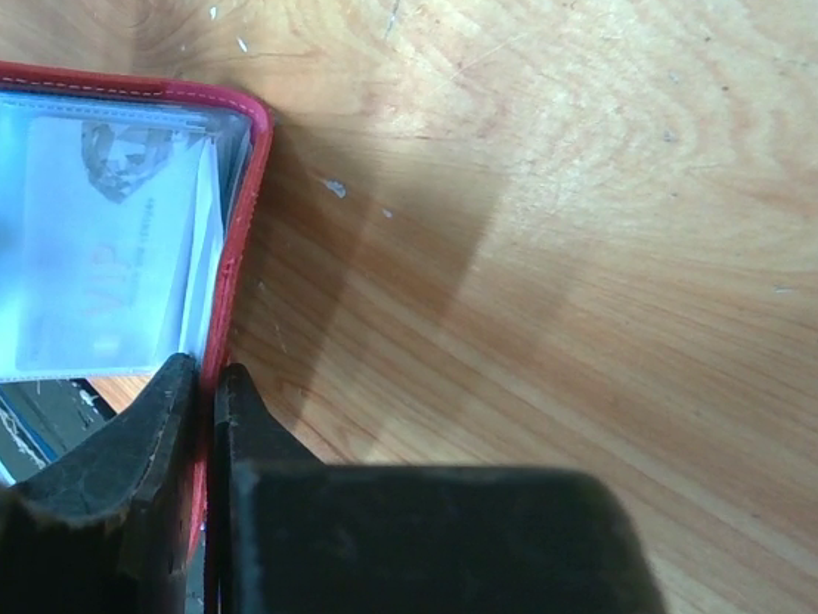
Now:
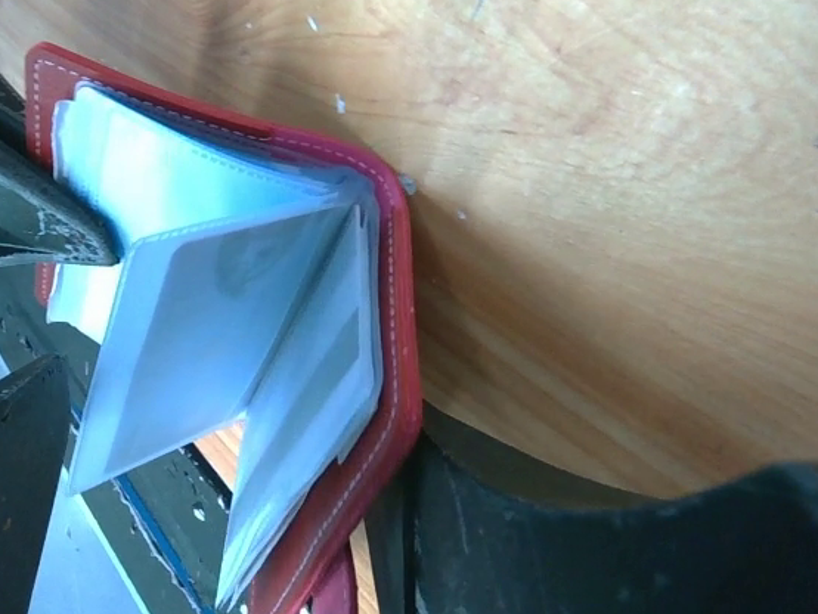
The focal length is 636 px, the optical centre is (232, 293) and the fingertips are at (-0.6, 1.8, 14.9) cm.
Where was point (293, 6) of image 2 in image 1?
[224, 29]
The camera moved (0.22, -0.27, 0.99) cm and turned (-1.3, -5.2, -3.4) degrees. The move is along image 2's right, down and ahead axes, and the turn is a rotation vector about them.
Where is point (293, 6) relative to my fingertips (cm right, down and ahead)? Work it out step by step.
Match in image 1: (224, 29)
Lens distortion: small
Corrected for the turn = (224, 29) rotated by (1.3, 5.2, 3.4) degrees = (298, 13)
Parallax in y = 13 - 6 = 7 px, too small to triangulate
Depth ≈ 15.7 cm
Right of the camera = (x - centre x) * depth / focal length = (293 - 232) * 15.7 / 636 = 1.5 cm
Down from the camera = (y - centre y) * depth / focal length = (6 - 293) * 15.7 / 636 = -7.1 cm
Offset = (right, down, depth) - fingertips = (1.5, -7.1, 15.7) - (-0.6, 1.8, 14.9) = (2.1, -8.9, 0.8) cm
Between the fingers? no
